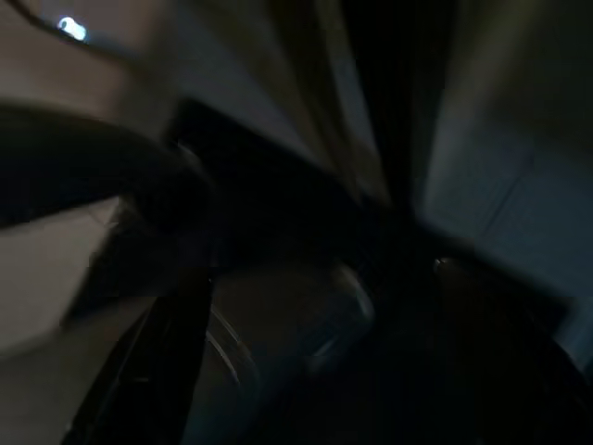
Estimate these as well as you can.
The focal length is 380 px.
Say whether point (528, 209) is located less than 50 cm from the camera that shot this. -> No.
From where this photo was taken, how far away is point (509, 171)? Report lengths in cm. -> It's roughly 65.4 cm from the lens.
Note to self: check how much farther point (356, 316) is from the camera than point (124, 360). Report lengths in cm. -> 21.7 cm.
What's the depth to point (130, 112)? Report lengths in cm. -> Somewhere near 87.1 cm.
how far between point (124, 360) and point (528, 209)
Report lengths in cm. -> 70.7 cm
